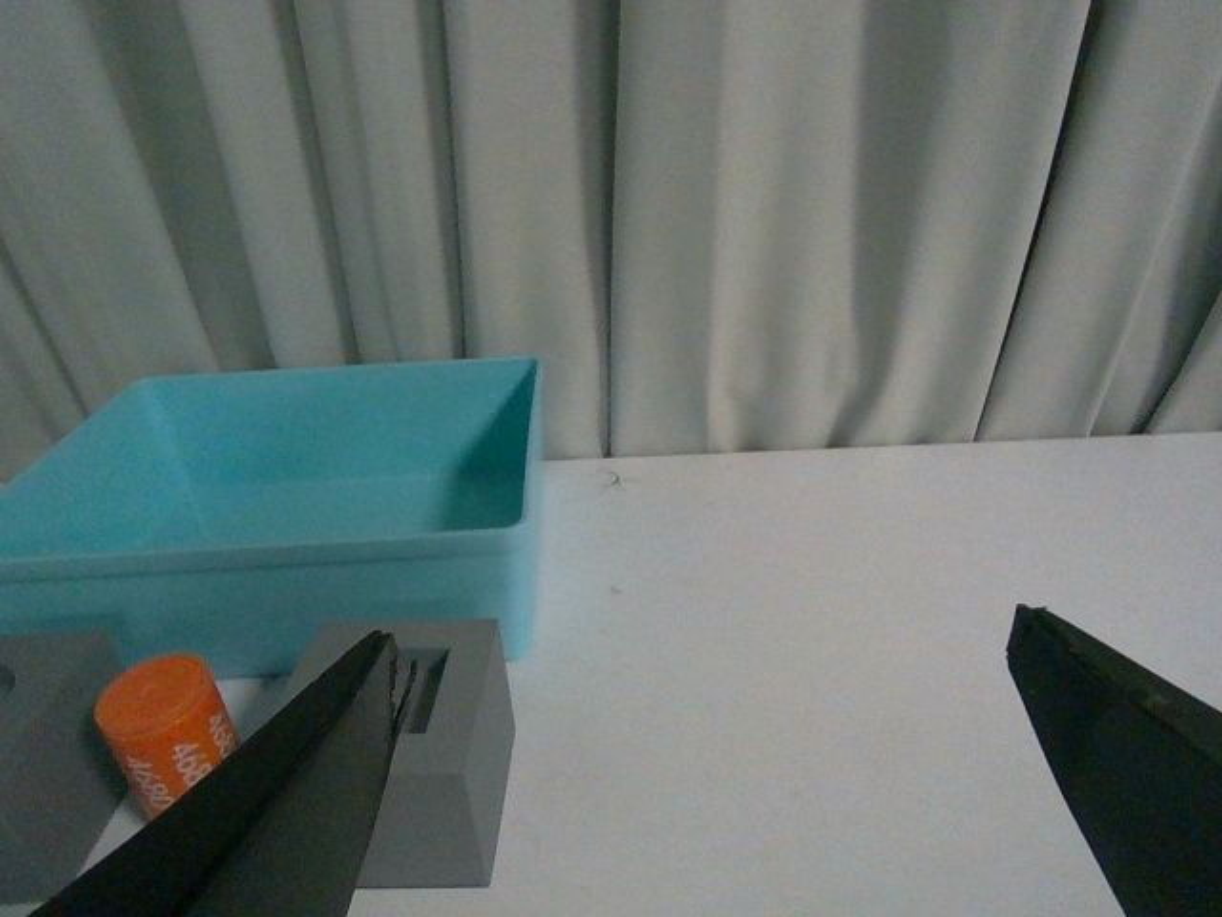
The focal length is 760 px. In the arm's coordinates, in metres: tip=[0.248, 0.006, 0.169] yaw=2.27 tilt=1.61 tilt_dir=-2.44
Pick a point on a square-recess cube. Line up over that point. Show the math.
Square-recess cube: pixel (430, 763)
Going straight down, the gripper lands: below the picture
Offset right in the picture ≈ -0.085 m
Offset up in the picture ≈ 0.132 m
Picture right, in the arm's axes = (cos(yaw), sin(yaw)) = (cos(2.27), sin(2.27)) = (-0.644, 0.765)
Picture up, in the arm's axes = (-sin(yaw), cos(yaw)) = (-0.765, -0.644)
Move = offset right · picture right + offset up · picture up = -0.085 · (-0.644, 0.765) + 0.132 · (-0.765, -0.644) = (-0.046, -0.150) m
Goal = tip + move = (0.248, 0.006) + (-0.046, -0.150) = (0.202, -0.144) m
Distance to move = √((-0.046)² + (-0.150)²) = 0.157 m
Already lined up (within 0.02 m)? 0.157 ≥ 0.02, so no
